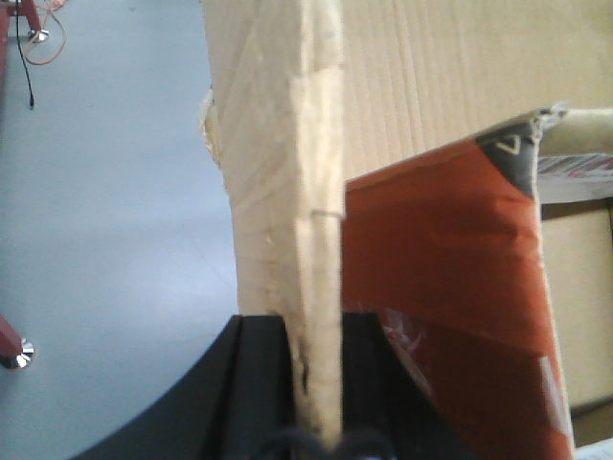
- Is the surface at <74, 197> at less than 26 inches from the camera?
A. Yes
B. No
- B
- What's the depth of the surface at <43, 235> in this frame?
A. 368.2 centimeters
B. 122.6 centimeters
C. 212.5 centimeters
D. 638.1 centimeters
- B
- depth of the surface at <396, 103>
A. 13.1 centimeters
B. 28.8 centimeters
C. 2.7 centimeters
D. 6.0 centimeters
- B
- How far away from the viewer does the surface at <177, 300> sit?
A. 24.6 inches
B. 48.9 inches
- B
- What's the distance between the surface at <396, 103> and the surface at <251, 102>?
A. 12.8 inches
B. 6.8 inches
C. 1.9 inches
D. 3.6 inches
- B
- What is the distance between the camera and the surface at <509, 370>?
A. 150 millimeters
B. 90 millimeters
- A
